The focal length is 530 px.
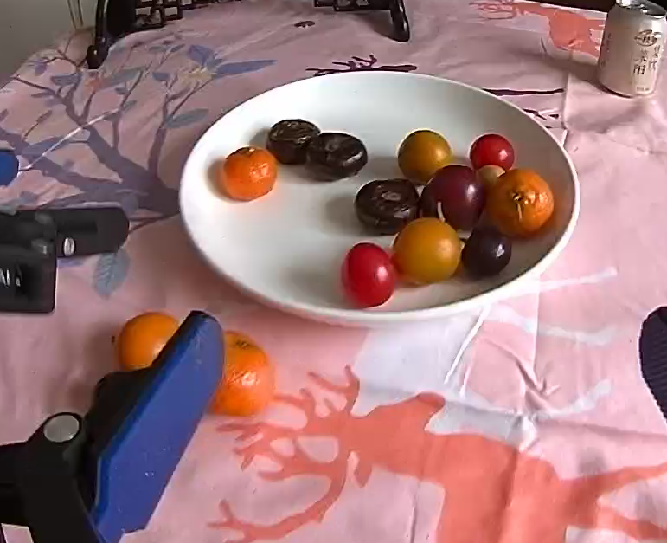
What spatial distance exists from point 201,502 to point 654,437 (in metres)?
0.214

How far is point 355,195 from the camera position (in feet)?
1.166

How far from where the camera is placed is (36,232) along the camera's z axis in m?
0.147

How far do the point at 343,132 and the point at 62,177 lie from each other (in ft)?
0.794

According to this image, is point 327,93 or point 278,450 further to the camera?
point 327,93

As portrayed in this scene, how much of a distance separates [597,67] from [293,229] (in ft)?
1.182

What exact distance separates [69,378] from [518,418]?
238 mm

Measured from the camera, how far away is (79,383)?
270mm

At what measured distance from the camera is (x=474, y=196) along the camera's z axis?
0.999 feet

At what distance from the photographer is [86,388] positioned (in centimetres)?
26.8

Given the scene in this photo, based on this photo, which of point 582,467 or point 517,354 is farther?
point 517,354

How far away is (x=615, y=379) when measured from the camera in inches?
9.60

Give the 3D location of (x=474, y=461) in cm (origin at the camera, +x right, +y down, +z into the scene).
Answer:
(6.0, 8.9, 22.9)

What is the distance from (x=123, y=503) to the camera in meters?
0.078

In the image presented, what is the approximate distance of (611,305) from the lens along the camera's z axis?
0.899ft

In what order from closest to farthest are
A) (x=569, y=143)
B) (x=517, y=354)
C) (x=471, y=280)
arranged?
(x=517, y=354), (x=471, y=280), (x=569, y=143)

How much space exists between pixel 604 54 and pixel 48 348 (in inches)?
20.88

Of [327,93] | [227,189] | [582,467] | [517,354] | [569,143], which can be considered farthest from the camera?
[327,93]

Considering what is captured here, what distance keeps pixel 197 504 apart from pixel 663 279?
28.8 cm

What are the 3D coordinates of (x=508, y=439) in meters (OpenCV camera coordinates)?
(0.078, 0.082, 0.233)

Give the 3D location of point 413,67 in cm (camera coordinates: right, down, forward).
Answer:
(7.7, -20.1, 49.6)

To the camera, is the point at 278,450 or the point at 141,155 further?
the point at 141,155

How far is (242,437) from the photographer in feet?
0.814
